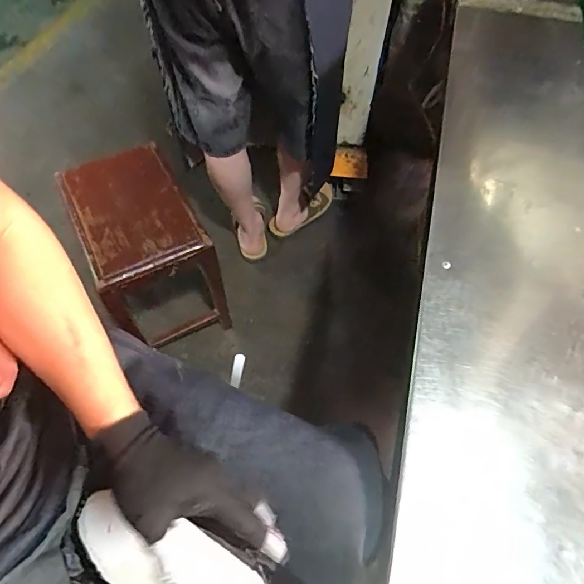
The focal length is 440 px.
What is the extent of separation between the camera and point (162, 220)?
961 millimetres

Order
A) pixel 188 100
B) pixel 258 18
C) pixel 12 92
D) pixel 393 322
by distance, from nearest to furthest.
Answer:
1. pixel 258 18
2. pixel 188 100
3. pixel 393 322
4. pixel 12 92

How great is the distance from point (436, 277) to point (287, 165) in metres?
0.850

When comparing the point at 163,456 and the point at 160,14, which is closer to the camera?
the point at 163,456

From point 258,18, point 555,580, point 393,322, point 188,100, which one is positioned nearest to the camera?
point 555,580

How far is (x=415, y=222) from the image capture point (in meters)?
1.447

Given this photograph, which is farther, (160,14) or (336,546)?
(160,14)

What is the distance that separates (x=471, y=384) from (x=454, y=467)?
8.5 cm

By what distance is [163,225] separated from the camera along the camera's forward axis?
3.106 ft

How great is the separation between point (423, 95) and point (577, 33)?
42.9 cm

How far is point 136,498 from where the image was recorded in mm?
349

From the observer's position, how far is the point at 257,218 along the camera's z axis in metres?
1.307

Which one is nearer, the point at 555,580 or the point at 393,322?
the point at 555,580

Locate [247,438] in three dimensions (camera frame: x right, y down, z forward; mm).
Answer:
(-43, 141, 427)

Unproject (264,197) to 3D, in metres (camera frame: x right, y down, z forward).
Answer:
(-0.086, -0.295, 1.386)

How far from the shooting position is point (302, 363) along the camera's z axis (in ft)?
4.164

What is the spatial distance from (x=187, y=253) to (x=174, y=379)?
0.464 metres

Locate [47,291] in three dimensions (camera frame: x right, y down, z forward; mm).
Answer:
(-209, 0, 379)

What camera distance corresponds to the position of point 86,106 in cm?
201.7

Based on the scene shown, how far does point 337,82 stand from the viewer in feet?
3.274

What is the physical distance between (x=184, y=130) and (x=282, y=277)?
1.785ft

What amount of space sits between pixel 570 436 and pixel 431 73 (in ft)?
3.530

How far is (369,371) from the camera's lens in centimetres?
124.1
